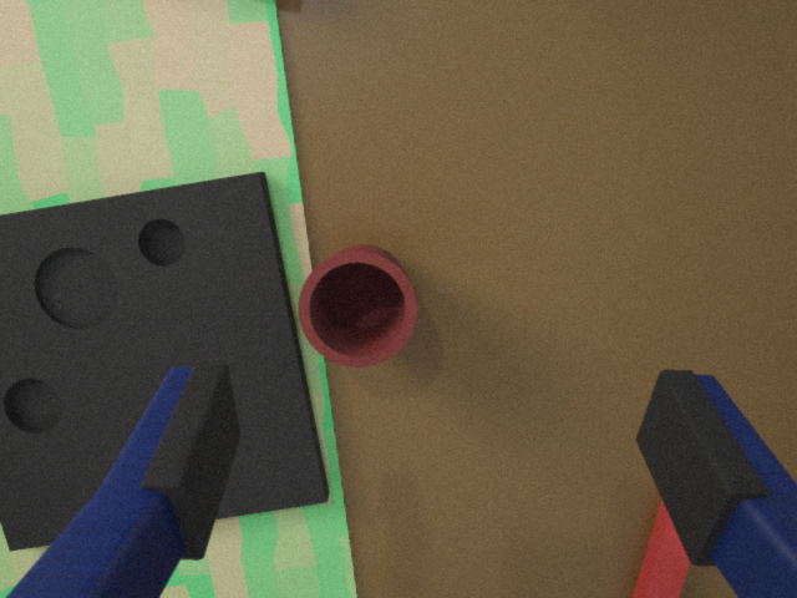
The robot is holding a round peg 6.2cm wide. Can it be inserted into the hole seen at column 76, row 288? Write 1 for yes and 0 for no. 0
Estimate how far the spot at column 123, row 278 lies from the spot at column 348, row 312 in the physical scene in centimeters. 9.2
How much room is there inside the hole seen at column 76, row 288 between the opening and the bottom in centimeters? 0.3
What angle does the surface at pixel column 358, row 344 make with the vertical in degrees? 2
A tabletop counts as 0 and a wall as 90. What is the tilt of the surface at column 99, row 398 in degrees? 0
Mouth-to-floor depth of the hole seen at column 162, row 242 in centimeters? 0.7
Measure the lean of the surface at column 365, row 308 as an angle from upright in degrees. 90
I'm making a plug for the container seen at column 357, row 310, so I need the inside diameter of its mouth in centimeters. 3.4
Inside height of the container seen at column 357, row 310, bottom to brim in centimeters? 3.9
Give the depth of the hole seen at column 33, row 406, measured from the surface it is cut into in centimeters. 0.6
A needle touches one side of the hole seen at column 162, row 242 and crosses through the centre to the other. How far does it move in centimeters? 1.9
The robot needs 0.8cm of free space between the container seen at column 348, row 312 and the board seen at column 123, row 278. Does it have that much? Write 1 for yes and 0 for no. 1
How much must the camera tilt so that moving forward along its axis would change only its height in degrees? 11
